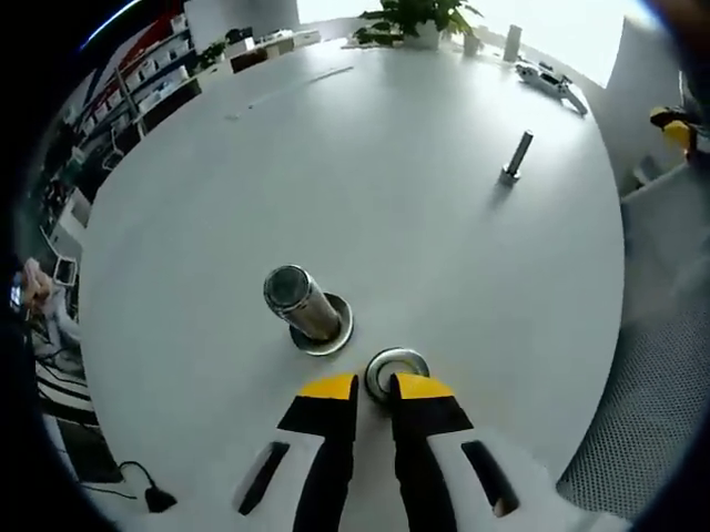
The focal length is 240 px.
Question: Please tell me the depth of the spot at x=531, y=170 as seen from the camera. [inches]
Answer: 7.9 in

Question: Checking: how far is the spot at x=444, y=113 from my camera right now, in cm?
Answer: 25.1 cm

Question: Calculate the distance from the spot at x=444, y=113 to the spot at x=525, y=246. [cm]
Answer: 21.4 cm

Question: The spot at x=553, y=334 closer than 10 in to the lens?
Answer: yes

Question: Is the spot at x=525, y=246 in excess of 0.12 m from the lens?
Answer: yes

